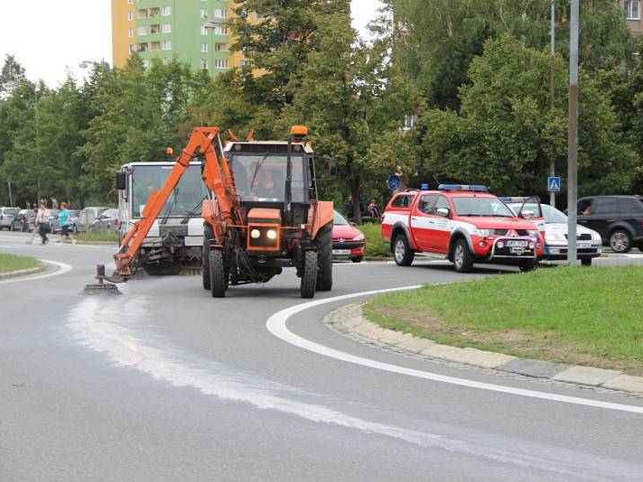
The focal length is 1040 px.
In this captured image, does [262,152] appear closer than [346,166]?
Yes

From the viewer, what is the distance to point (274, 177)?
1882cm

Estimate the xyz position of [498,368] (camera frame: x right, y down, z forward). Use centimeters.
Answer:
(167, 121, 979)

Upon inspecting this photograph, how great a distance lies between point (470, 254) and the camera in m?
23.1

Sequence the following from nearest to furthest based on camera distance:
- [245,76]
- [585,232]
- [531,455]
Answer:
[531,455] → [585,232] → [245,76]

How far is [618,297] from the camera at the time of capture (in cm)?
1289

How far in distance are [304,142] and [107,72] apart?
53.7 m

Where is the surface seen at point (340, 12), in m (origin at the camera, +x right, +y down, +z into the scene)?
(0.96, -11.82, 53.49)

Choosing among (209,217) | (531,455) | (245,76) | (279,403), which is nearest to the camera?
(531,455)

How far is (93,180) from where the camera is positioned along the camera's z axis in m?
66.0

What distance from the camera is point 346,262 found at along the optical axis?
1153 inches

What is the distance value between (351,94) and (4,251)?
50.4 ft

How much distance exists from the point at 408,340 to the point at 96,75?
62.4 metres

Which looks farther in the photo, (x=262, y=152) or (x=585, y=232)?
(x=585, y=232)

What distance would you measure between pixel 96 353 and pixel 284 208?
26.6 ft

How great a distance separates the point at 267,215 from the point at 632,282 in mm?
6545

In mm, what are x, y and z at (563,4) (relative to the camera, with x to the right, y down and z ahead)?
(13250, -13003, 56730)

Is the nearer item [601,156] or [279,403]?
[279,403]

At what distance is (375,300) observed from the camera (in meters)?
15.8

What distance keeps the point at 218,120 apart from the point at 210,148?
1372 inches

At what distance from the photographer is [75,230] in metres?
61.4

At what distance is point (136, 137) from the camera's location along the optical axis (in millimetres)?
58186

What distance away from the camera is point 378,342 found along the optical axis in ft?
39.6
